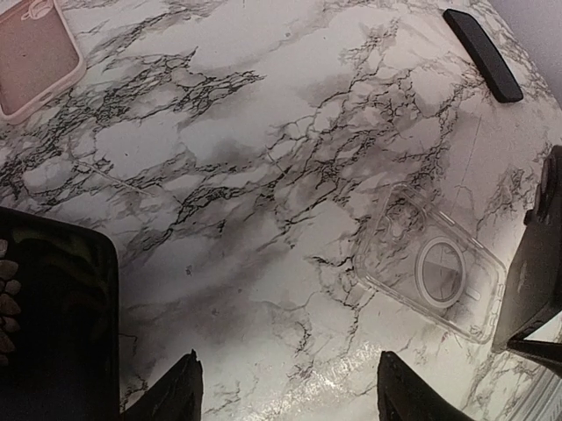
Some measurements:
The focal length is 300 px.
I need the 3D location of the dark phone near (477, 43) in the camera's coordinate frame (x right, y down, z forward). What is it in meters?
(0.255, -0.231, 0.293)
